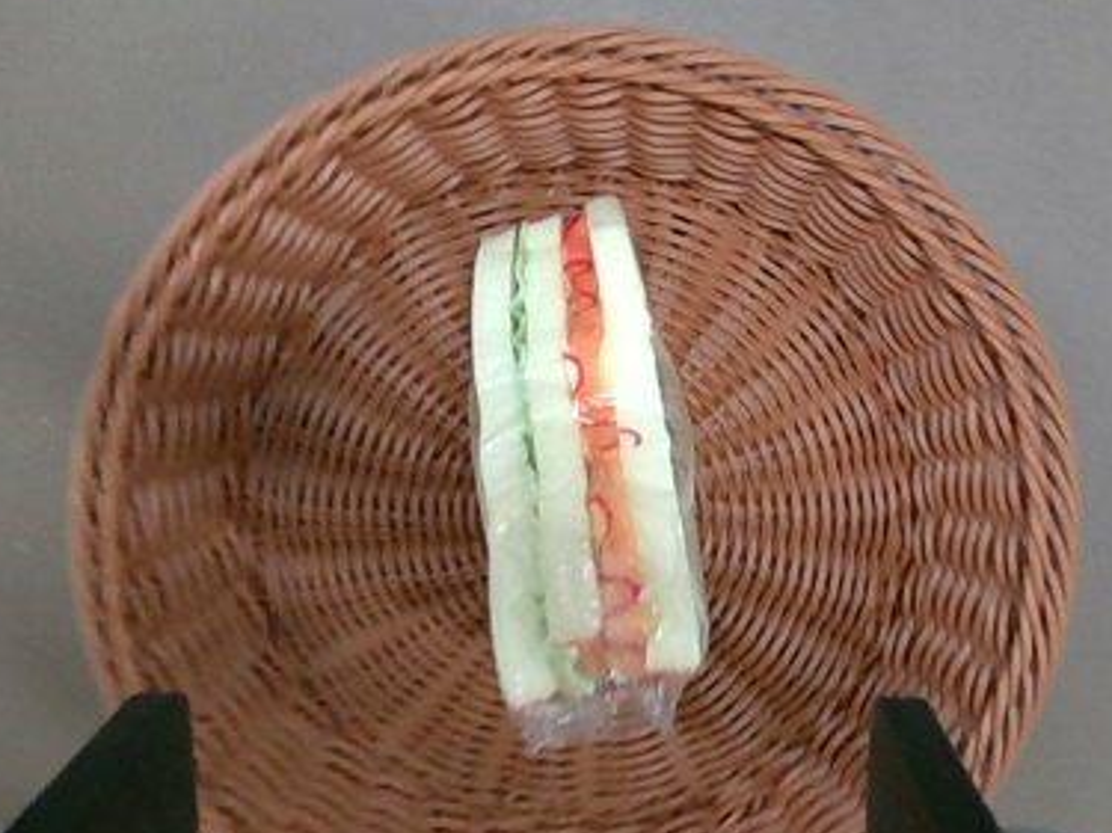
To group a napkin with the basket located at (262, 511), which side of the photo, right or left, should it be placed on?
Left.
To tow the basket located at (262, 511) toward the nearer side edge of the picture, do you pull it right?
No.
